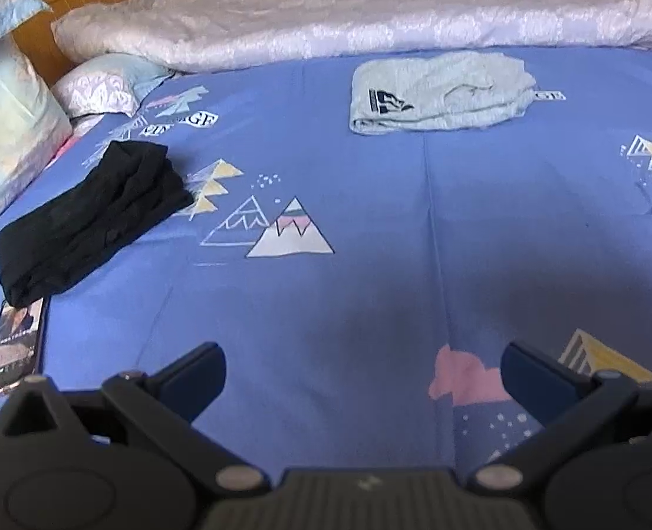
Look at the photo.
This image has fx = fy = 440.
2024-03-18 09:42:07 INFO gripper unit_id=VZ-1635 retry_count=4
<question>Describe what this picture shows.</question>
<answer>A robot gripper is over a bed with a blue printed sheet, on which lie a folded black garment and a folded grey garment, with pillows and a pale rolled or bunched fabric at the far side.</answer>
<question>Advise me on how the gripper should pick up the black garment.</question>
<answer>Grip it gently through all its folded layers and lift slowly so that it doesn't come unfolded.</answer>
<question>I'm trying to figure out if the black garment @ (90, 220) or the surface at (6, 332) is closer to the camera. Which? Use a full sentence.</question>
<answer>Between the black garment @ (90, 220) and the surface at (6, 332), the one more in the foreground is the surface at (6, 332).</answer>
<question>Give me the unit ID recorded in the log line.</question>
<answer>The unit ID in the log line is VZ-1635.</answer>
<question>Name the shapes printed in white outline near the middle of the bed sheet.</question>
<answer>Triangular, snow-capped mountains</answer>
